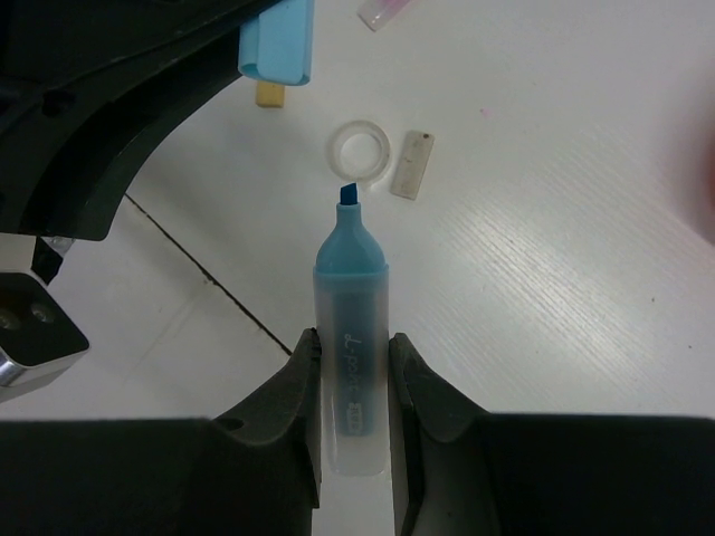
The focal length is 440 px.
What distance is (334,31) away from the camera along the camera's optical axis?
14.46 inches

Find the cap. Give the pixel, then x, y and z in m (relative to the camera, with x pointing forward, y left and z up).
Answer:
(277, 38), at (0.133, 0.026, 0.071)

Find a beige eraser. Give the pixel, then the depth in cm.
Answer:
(411, 179), 35.4 cm

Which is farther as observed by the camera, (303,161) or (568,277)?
(303,161)

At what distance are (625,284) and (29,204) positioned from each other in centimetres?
37.6

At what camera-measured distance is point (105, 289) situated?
413mm

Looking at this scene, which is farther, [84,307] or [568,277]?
[84,307]

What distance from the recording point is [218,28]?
127 millimetres

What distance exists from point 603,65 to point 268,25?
0.309m

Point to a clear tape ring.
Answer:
(359, 149)

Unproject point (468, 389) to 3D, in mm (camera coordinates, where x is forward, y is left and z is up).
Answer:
(368, -89, -99)

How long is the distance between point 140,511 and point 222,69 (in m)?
0.153

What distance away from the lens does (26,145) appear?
117 millimetres

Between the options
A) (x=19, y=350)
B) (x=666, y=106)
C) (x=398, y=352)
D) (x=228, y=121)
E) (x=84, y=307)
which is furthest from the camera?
(x=84, y=307)

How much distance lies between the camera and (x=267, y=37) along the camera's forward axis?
0.132 metres

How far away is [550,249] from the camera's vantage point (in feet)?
1.151

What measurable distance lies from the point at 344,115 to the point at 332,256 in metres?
0.273

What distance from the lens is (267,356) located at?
15.39 inches

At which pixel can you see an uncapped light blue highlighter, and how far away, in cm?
(351, 278), 12.9 cm

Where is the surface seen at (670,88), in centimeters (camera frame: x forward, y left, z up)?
(33.0, -23.4, 13.9)

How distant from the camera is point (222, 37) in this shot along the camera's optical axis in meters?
0.144
